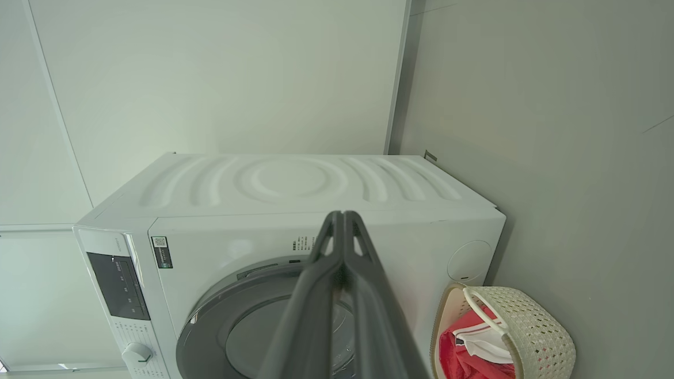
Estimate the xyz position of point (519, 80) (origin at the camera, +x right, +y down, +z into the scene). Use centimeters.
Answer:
(36.8, -22.0, 59.0)

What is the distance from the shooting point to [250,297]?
511mm

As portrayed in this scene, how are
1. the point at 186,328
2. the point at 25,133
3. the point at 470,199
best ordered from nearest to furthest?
1. the point at 186,328
2. the point at 470,199
3. the point at 25,133

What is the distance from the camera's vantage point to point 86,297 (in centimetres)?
104.6

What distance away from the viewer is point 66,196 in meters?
0.92

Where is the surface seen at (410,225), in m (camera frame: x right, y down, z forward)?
(0.137, 0.069, 0.531)

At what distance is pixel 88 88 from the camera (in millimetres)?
850

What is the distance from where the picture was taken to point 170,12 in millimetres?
837

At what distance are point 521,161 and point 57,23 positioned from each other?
1259 millimetres

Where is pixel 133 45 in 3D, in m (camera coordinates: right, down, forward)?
(-0.604, -0.426, 0.843)

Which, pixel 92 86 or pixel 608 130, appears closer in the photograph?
pixel 608 130

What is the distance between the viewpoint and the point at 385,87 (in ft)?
3.48

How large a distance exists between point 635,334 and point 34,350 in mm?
1948

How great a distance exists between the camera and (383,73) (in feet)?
3.42

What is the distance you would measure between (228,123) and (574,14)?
92.6 centimetres

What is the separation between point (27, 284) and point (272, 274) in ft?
3.89

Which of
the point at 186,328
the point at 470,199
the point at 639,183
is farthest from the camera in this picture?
the point at 470,199

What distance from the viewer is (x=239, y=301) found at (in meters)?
0.50

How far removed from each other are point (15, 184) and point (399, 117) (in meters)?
1.36

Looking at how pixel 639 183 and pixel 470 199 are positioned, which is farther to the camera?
pixel 470 199

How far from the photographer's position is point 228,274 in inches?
20.14

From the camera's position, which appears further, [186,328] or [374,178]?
[374,178]

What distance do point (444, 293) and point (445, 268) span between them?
6.2cm
